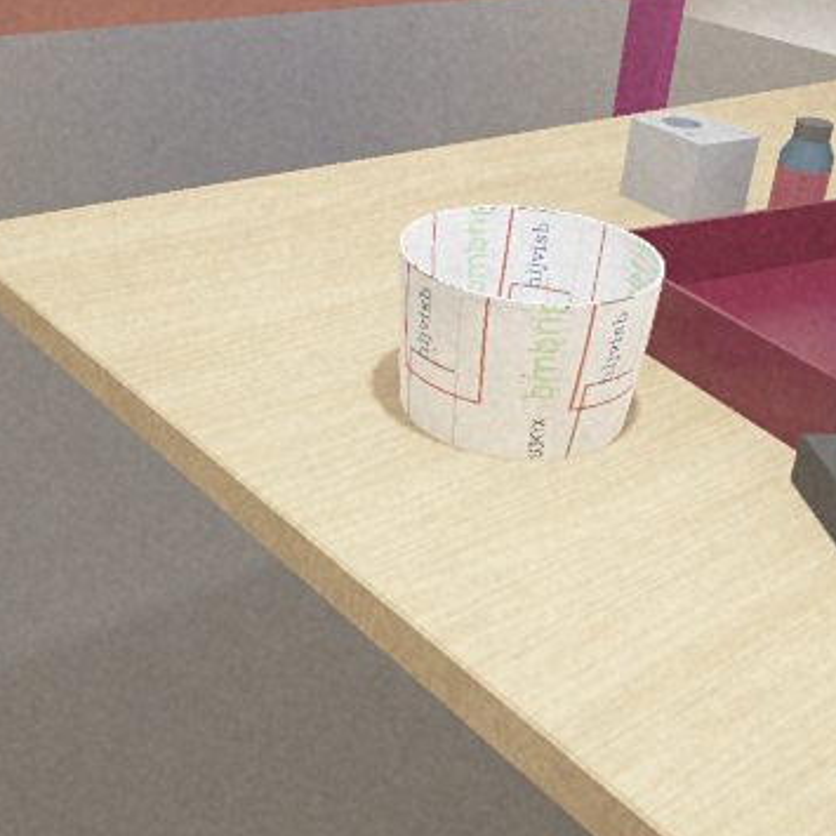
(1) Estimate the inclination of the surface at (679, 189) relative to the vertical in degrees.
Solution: 1°.
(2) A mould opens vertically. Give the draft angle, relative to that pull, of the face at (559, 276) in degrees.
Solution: 4°.
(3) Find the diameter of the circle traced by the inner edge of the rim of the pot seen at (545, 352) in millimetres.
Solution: 142 millimeters.
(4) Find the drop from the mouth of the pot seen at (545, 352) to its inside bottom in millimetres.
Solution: 87 millimeters.
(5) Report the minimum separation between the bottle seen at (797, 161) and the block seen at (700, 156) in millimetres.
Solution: 19 millimeters.
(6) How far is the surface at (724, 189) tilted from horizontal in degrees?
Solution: 90°.
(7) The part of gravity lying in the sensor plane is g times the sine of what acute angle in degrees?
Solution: 61°.
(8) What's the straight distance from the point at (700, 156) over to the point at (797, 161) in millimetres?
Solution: 78 millimeters.
